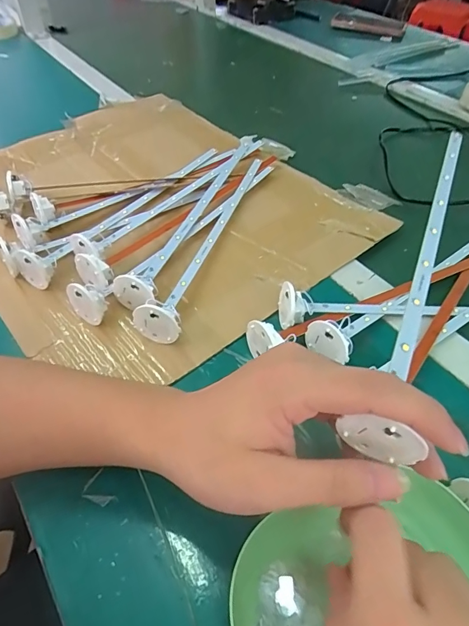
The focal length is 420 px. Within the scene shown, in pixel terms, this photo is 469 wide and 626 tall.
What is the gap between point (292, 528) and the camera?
9.76 inches

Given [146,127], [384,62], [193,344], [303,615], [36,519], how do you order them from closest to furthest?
[303,615] → [36,519] → [193,344] → [146,127] → [384,62]

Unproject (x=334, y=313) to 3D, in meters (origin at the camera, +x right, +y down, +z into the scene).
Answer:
(0.084, 0.001, 0.351)

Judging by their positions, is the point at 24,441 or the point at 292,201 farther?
the point at 292,201

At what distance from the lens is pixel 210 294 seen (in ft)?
1.23

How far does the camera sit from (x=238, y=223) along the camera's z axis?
1.465 feet

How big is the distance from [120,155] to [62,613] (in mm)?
507

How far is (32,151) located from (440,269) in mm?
510

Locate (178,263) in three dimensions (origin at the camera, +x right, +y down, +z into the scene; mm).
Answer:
(-54, -48, 403)

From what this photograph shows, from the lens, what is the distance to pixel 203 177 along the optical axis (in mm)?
495

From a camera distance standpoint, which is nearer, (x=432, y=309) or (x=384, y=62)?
(x=432, y=309)

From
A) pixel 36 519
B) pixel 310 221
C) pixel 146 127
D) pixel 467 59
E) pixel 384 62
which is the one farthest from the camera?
pixel 467 59

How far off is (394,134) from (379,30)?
58.5 centimetres

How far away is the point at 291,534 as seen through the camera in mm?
246

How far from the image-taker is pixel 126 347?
33.7 centimetres

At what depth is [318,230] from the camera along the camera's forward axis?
0.44 metres

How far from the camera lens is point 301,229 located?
444 millimetres

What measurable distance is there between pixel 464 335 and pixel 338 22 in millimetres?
994

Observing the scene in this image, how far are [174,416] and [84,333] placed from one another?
0.571ft

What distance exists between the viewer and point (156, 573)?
237 mm

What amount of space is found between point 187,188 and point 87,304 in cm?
20.3

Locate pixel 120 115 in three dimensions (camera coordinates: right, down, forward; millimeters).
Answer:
(-168, -291, 619)

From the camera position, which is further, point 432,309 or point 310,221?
point 310,221
